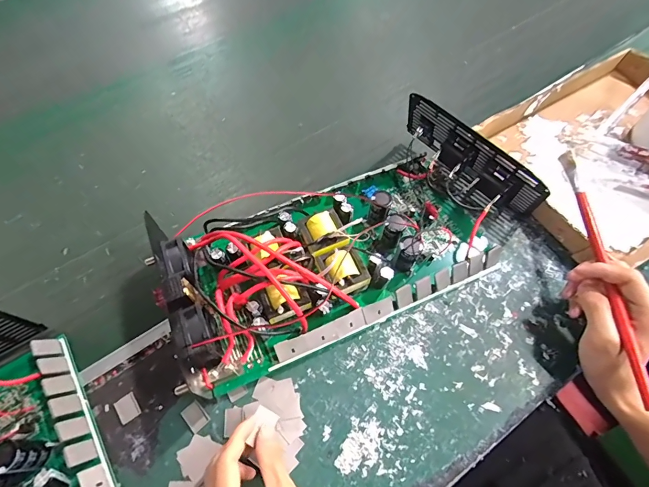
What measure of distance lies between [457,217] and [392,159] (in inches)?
4.82

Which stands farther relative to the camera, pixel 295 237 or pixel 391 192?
pixel 391 192

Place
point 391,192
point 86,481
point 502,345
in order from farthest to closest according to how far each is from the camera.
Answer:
1. point 391,192
2. point 502,345
3. point 86,481

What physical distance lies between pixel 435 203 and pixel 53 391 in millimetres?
451

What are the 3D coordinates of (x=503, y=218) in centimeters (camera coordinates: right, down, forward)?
(22.1, -3.1, 44.3)

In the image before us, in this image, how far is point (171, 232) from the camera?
45.4 cm

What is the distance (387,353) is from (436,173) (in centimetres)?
23.0

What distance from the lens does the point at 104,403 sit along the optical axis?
35.5cm

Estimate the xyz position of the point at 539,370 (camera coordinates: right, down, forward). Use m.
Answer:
(0.215, 0.126, 0.360)

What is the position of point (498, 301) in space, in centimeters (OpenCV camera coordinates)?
(19.0, 6.3, 39.3)

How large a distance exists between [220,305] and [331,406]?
0.475 ft

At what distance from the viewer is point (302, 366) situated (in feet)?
1.201

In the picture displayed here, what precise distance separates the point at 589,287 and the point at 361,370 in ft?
0.768

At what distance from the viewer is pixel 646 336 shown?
31.0 cm

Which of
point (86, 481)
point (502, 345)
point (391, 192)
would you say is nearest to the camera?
point (86, 481)

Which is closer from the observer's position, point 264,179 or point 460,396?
point 460,396

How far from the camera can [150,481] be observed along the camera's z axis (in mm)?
324

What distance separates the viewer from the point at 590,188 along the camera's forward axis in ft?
1.484

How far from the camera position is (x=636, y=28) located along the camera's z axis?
111.7cm

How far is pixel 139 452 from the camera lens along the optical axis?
335 millimetres

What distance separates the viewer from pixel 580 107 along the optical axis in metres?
0.554
